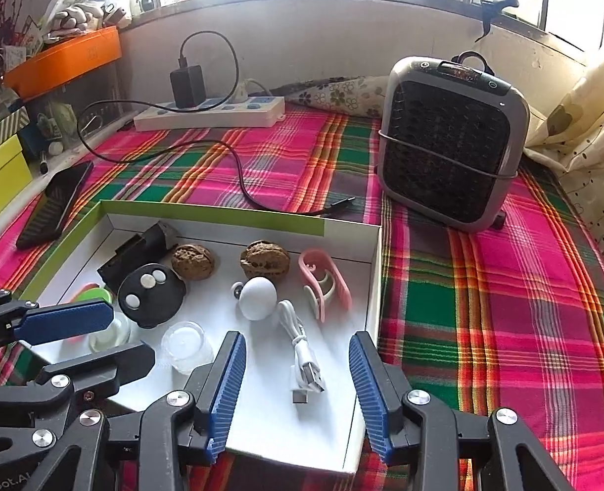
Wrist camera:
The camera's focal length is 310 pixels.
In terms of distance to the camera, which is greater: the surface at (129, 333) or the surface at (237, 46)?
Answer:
the surface at (237, 46)
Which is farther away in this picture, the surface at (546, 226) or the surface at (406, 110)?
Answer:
the surface at (546, 226)
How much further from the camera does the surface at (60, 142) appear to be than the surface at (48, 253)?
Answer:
20 centimetres
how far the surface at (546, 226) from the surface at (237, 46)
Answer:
53 centimetres
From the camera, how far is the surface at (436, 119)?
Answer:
20 centimetres
